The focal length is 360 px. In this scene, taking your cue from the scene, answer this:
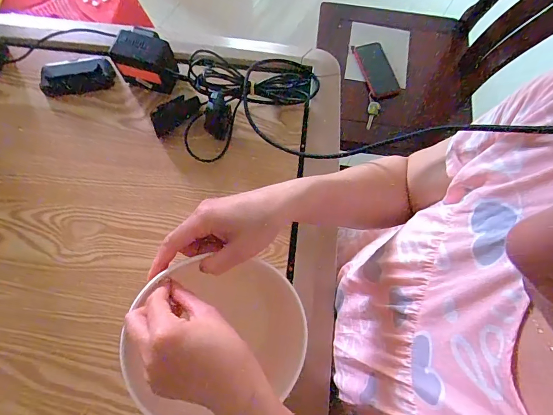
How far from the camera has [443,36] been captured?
0.995 meters

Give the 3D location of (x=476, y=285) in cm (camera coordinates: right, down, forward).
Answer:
(15.6, 6.1, 28.5)

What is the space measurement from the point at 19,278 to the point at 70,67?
31.9 centimetres

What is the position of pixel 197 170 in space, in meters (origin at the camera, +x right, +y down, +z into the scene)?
(-0.115, -0.054, 0.526)

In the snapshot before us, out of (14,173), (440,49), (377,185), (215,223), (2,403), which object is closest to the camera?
(215,223)

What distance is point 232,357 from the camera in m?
0.284

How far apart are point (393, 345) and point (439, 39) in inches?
36.56

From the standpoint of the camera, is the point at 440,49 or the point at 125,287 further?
the point at 440,49

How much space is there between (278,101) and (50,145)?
1.148 ft

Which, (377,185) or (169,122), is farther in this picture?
(169,122)

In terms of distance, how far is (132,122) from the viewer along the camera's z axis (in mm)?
556

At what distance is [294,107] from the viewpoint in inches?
21.99

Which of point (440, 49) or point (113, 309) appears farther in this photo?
point (440, 49)

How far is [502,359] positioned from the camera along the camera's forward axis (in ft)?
0.818

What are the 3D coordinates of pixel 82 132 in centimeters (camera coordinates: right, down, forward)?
(-29.6, -11.5, 55.2)

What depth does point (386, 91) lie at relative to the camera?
0.955 metres

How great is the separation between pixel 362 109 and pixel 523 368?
78.6cm

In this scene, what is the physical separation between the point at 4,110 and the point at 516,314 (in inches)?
27.54

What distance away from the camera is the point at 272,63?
0.577 m

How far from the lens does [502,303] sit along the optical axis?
0.262 meters

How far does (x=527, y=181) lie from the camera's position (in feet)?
0.874

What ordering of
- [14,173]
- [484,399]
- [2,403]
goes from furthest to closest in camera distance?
[14,173] → [2,403] → [484,399]

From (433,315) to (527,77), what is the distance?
2.602ft
